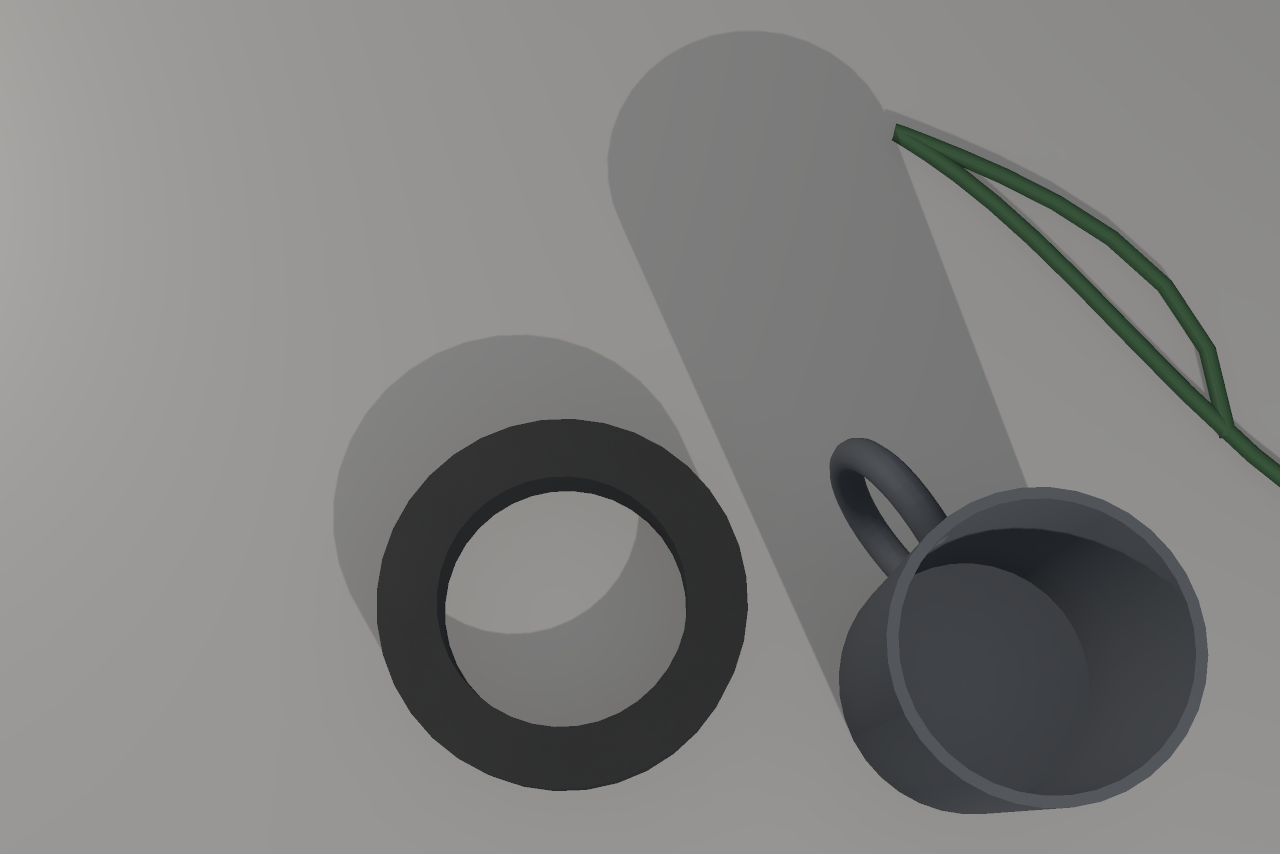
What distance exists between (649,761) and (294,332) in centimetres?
18.2

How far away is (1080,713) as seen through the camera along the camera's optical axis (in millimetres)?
555

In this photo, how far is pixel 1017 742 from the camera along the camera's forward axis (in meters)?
0.553

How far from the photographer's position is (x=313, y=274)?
23.28 inches

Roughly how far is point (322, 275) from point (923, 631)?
0.742ft

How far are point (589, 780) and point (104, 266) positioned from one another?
234 millimetres

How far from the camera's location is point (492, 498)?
0.550 meters

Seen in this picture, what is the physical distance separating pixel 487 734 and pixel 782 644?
0.320ft

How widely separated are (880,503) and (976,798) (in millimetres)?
131

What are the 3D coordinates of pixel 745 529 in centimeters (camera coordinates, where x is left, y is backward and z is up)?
(-3.4, -57.2, -3.3)

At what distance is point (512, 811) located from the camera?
553 millimetres

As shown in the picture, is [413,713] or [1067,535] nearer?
[1067,535]

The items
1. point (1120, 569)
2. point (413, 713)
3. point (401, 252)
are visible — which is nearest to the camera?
point (1120, 569)

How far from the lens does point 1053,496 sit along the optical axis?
0.457 metres

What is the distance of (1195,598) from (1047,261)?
16.7 centimetres

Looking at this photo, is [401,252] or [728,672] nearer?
[728,672]

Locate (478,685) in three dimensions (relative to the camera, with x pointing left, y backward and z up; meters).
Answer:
(0.050, -0.561, -0.081)

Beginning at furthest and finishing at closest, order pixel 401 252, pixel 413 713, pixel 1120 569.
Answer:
pixel 401 252 → pixel 413 713 → pixel 1120 569

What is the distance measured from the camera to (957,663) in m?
0.558

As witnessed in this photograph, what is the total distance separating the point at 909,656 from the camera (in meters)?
0.559

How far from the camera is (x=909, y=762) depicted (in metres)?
0.484

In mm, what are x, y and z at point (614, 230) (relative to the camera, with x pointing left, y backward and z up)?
(8, -594, 65)

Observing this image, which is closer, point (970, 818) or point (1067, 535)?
point (1067, 535)
